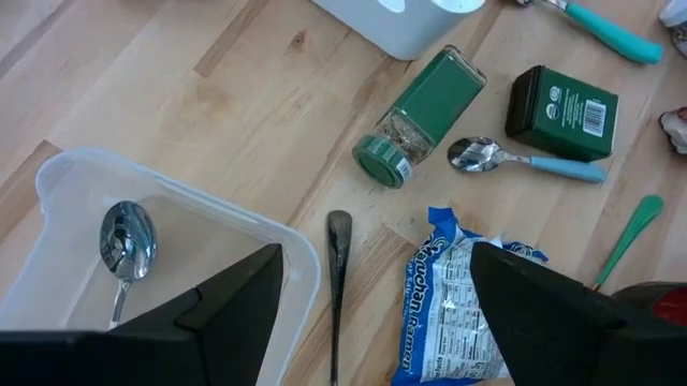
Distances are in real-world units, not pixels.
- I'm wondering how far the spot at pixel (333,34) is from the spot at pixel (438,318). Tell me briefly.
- 0.228 meters or so.
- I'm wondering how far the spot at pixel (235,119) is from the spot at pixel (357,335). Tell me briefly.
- 0.182 meters or so.
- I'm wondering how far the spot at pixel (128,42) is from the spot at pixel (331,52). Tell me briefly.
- 0.146 meters or so.
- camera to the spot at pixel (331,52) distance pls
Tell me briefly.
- Around 0.276 meters.
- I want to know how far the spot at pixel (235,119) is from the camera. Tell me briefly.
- Roughly 0.254 meters from the viewpoint.
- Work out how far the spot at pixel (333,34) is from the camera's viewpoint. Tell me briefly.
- Close to 0.278 meters.
